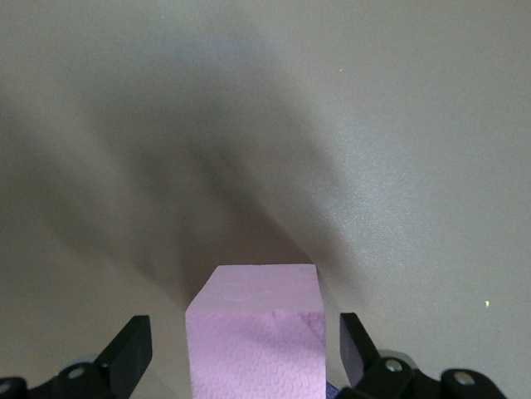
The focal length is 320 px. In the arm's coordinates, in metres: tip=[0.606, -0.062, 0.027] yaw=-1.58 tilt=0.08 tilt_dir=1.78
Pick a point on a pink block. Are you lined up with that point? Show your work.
Pink block: at (258, 337)
Spot straight below the gripper: (246, 317)
Offset right in the image ≈ 0.009 m
Offset up in the image ≈ 0.007 m, after correcting for the viewing angle (in raw pixels, the point is below the landing spot)
Image right, in the arm's axes = (cos(yaw), sin(yaw)) = (cos(-1.58), sin(-1.58)) = (-0.009, -1.000)
Image up, in the arm's axes = (-sin(yaw), cos(yaw)) = (1.000, -0.009)
Move = offset right * image right + offset up * image up = 0.009 * (-0.009, -1.000) + 0.007 * (1.000, -0.009) = (0.007, -0.009) m
Target = tip + move = (0.606, -0.062) + (0.007, -0.009) = (0.613, -0.071) m
Distance to move = sqrt(0.007^2 + (-0.009)^2) = 0.011 m
Lined up (within 0.02 m)? 0.011 < 0.02, so yes
